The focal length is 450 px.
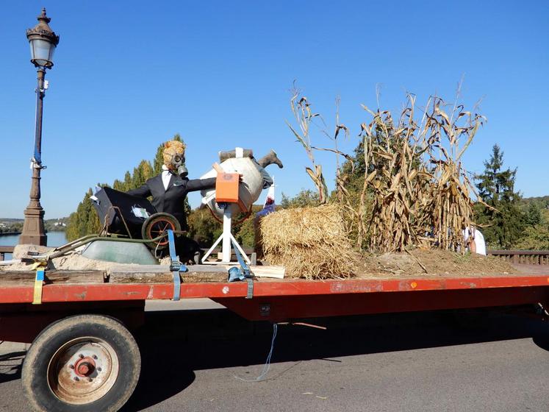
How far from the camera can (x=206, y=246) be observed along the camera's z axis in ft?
38.5

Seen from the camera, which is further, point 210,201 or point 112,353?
point 210,201

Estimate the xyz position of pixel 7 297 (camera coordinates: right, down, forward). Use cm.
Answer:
(-170, 58, 287)

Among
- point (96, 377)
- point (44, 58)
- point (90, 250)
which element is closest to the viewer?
point (96, 377)

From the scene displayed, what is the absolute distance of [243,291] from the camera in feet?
11.3

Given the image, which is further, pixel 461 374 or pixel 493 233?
pixel 493 233

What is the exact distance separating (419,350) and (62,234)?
1323cm

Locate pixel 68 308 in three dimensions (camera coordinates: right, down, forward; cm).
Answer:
(-149, 74, 325)

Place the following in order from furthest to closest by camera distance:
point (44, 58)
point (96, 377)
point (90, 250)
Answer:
point (44, 58)
point (90, 250)
point (96, 377)

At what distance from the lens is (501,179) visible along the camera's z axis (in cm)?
2688

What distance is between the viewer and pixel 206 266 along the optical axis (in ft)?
12.5

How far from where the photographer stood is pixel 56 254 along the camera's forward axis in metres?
3.67

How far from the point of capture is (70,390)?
10.3 ft

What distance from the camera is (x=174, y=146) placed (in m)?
4.97

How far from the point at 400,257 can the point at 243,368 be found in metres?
2.08

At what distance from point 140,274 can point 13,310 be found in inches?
37.0

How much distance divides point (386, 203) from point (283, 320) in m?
2.49

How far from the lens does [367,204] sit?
251 inches

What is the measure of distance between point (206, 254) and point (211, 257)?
927 mm

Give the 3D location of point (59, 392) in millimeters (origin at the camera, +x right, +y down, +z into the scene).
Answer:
(-1487, 1286, 3102)

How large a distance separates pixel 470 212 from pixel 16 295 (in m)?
5.13

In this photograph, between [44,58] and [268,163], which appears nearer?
[268,163]

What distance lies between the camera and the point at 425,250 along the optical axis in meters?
5.30
